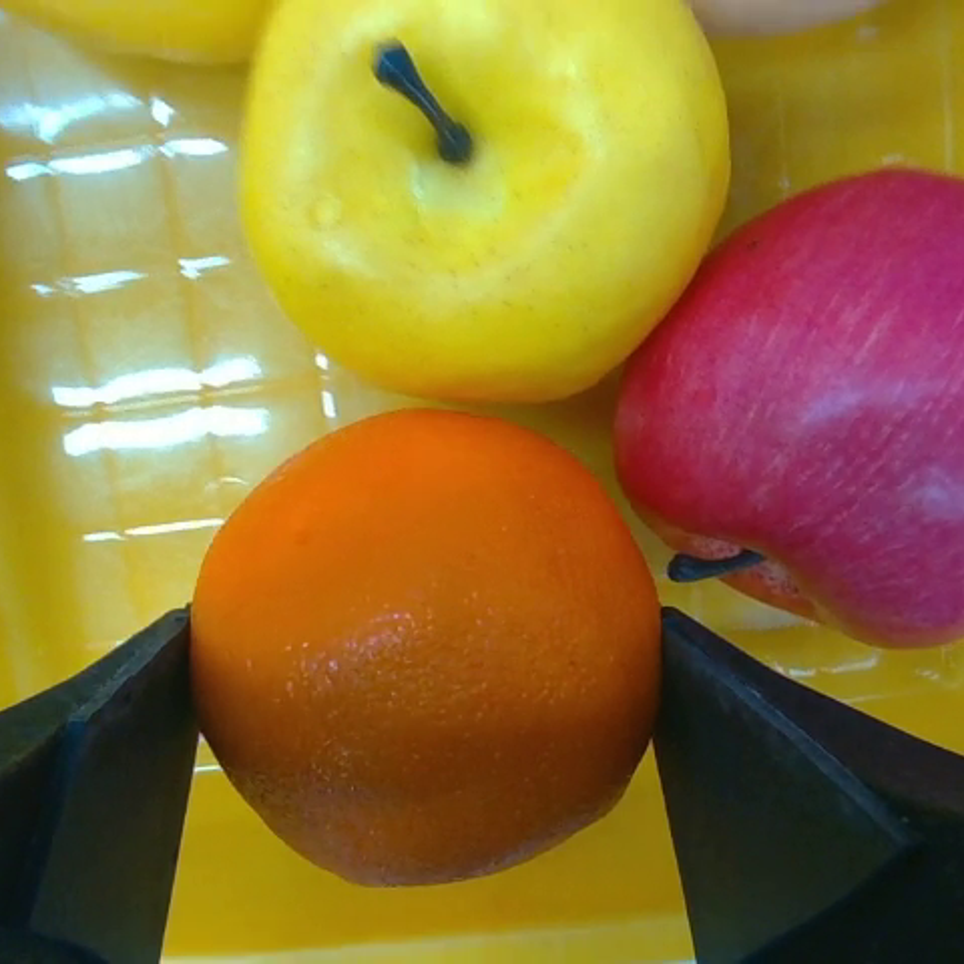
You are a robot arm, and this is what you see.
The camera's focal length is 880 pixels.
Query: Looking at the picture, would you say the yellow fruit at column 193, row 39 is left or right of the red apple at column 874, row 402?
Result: left
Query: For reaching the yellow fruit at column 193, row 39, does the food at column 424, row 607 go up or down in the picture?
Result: up
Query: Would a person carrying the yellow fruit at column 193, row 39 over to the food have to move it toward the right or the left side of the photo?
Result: right
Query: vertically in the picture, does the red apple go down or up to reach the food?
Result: down
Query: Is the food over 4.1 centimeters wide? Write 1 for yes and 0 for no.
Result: 1
